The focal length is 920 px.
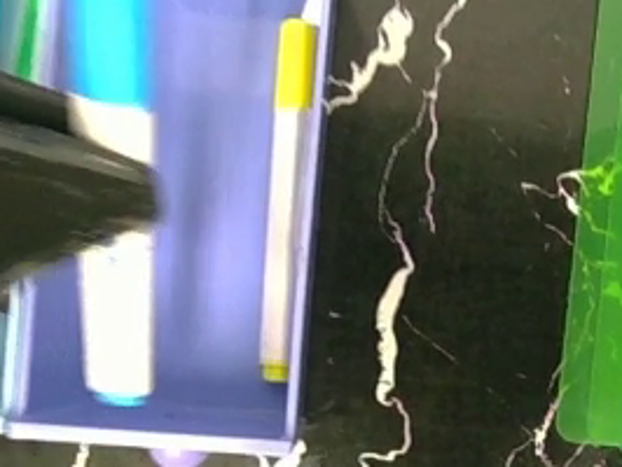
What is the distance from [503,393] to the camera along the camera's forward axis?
1.045ft

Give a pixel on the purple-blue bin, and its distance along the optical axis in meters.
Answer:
(202,52), 0.340 meters

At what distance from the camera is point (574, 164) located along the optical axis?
32.5cm

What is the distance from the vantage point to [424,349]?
323 millimetres

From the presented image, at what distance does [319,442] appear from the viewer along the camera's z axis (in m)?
0.32

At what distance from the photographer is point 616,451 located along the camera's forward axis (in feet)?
1.02

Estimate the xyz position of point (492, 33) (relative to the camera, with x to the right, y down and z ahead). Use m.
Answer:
(0.065, -0.071, 0.334)

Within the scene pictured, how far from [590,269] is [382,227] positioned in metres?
0.08

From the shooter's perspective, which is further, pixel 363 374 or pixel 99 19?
pixel 363 374

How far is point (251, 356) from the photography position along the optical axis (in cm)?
32.6

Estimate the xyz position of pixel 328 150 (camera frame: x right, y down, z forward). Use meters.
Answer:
(0.007, -0.029, 0.335)

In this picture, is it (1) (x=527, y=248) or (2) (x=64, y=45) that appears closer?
(2) (x=64, y=45)

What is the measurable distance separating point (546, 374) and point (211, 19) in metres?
0.17

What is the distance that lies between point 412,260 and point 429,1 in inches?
3.64

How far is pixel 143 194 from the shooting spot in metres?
0.19

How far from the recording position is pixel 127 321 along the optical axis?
213mm

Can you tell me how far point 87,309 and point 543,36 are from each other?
19.8 centimetres

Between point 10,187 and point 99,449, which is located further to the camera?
point 99,449
